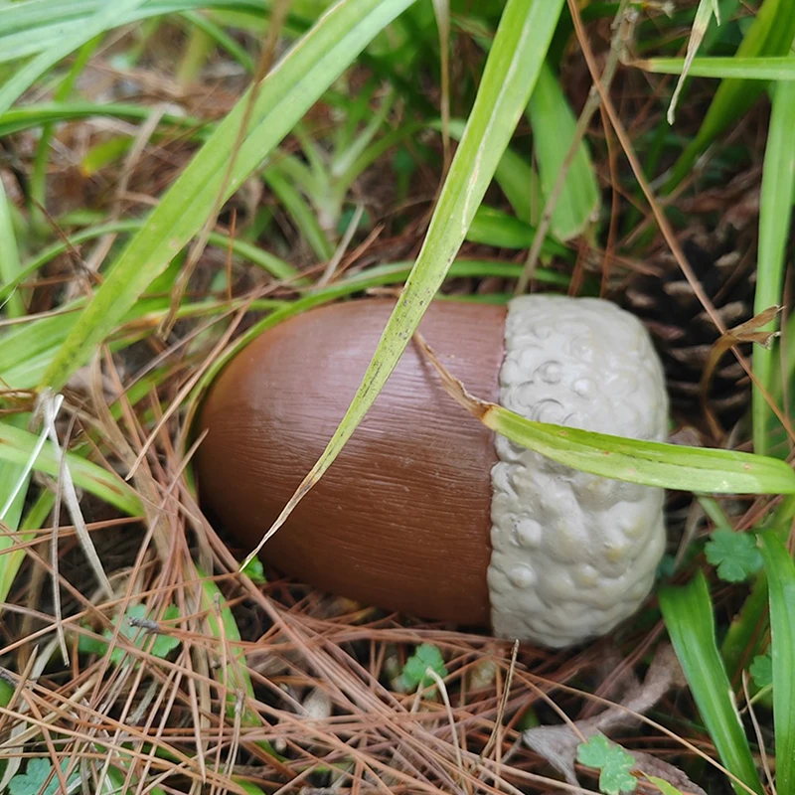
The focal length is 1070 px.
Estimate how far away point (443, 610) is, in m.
0.232
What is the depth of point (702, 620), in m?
0.217
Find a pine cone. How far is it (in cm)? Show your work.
Position in the image: (696, 326)
Endpoints: (688, 238), (702, 423)
Size in pixels = sqrt((702 - 688)^2 + (423 - 238)^2) = 186 px
Actual size: about 4.4 cm
Depth = focal length * actual size / size in pixels = 1070 * 4.4 / 186 = 25.3 cm
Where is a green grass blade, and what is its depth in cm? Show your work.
Position in the image: (554, 157)
Endpoints: (544, 66), (579, 233)
Size in pixels = sqrt((579 - 544)^2 + (233 - 66)^2) = 171 px
Actual size: about 4.0 cm
Depth = focal length * actual size / size in pixels = 1070 * 4.0 / 171 = 25.0 cm
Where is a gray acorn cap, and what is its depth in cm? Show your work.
Position in the image: (562, 507)
Endpoints: (562, 644), (583, 298)
Size in pixels = sqrt((583 - 562)^2 + (644 - 298)^2) = 347 px
Actual size: about 7.1 cm
Depth = focal length * actual size / size in pixels = 1070 * 7.1 / 347 = 21.9 cm
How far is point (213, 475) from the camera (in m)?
0.240
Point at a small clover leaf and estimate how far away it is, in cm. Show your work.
Position in the image: (733, 555)
Endpoints: (711, 538), (756, 571)
Size in pixels = sqrt((756 - 711)^2 + (571 - 538)^2) = 56 px
Actual size: about 1.2 cm
Depth = focal length * actual size / size in pixels = 1070 * 1.2 / 56 = 22.9 cm
